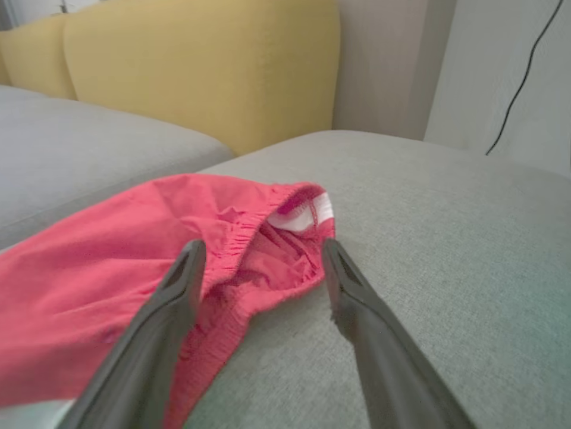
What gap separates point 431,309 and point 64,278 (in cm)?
22.8

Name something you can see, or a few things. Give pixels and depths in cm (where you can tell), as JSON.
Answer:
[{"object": "yellow backrest", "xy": [203, 77], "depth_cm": 70.3}, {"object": "elastic waistband", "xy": [263, 233]}]

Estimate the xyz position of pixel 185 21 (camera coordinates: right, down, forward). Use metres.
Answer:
(-0.237, -0.461, 0.684)

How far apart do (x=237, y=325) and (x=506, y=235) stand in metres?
0.272

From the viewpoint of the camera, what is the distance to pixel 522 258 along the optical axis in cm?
25.6

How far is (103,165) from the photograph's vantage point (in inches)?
19.43

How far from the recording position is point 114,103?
1.072 meters

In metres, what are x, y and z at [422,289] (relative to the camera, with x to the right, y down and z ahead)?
(0.098, 0.054, 0.214)

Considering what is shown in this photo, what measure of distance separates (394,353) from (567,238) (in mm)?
335

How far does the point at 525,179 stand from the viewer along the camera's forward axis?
411mm

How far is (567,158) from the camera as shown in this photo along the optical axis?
0.750 meters

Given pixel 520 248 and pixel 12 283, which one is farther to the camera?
pixel 520 248

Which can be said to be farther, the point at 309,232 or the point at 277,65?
the point at 277,65

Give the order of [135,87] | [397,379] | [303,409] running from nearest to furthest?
1. [397,379]
2. [303,409]
3. [135,87]

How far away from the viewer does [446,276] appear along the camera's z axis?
0.229 meters

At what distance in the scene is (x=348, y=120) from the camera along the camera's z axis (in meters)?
0.846

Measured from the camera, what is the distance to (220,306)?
0.162 metres

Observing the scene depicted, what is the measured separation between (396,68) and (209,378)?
782 mm
